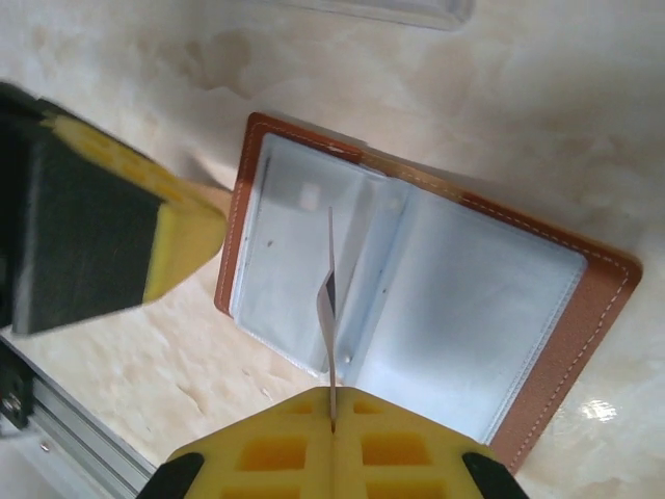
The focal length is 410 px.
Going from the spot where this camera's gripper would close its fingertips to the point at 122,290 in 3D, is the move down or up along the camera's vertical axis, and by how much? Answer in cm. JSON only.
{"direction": "up", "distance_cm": 2.4}

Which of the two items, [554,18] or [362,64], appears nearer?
[554,18]

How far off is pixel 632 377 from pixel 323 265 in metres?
0.117

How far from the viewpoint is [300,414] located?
78mm

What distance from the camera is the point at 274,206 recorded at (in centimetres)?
18.1

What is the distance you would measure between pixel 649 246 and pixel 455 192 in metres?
0.062

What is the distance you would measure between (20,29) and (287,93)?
21.0 centimetres

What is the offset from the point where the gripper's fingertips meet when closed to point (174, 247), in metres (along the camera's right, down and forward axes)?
(-0.051, -0.037, 0.036)

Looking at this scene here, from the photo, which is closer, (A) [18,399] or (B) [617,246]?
(B) [617,246]

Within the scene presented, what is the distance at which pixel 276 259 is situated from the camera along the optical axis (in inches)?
7.30

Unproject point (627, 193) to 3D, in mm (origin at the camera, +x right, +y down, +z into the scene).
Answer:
(92, -19, 126)

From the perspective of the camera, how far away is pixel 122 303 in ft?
0.419

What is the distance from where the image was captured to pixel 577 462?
0.496 feet

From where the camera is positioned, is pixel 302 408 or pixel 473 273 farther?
pixel 473 273

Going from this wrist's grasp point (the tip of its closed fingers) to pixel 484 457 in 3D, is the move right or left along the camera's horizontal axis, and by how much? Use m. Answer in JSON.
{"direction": "right", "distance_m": 0.023}

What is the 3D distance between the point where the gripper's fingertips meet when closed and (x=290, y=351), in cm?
10.0

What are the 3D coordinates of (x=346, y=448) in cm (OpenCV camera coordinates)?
(0.2, 3.1, 6.5)

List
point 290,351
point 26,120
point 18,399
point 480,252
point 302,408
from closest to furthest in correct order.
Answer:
point 302,408 → point 26,120 → point 480,252 → point 290,351 → point 18,399

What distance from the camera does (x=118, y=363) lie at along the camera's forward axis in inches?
11.33

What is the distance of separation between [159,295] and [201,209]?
3.2 cm

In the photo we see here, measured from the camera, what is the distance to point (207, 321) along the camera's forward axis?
0.764ft

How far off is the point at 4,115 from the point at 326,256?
0.113 meters

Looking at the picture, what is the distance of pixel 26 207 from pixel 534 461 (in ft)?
0.628

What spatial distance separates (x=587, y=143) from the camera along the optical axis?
0.421 feet

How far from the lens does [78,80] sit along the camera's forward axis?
24.1 cm

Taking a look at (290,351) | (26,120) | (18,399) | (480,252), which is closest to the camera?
(26,120)

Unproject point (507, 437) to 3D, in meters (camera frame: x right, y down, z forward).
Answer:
(0.065, 0.068, 0.151)
